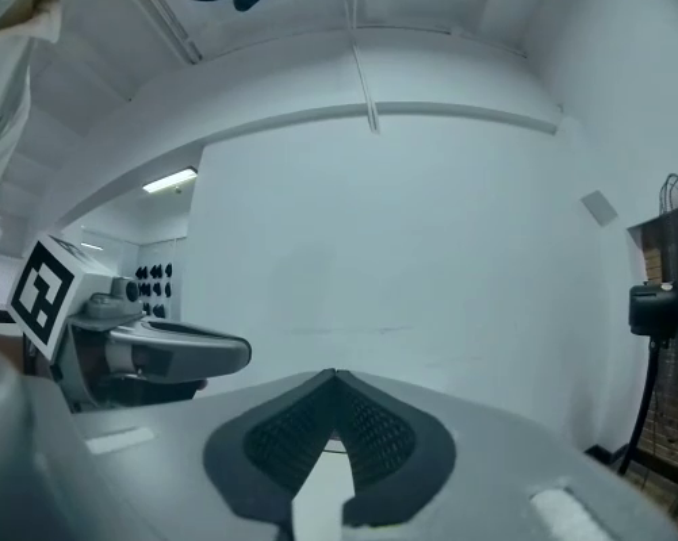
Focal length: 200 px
Query: Guess how far the spot at [192, 177] is from the lens.
Result: around 2290 millimetres
Query: Which is at a greater distance from the camera, the spot at [173, 141] or the spot at [255, 317]?
Result: the spot at [173, 141]
Query: Determine whether the spot at [237, 256] is positioned at a distance of less than 360 millimetres from the camera.
Result: no
Query: How far is the spot at [234, 129] from where the picture was taken?
Result: around 897 millimetres
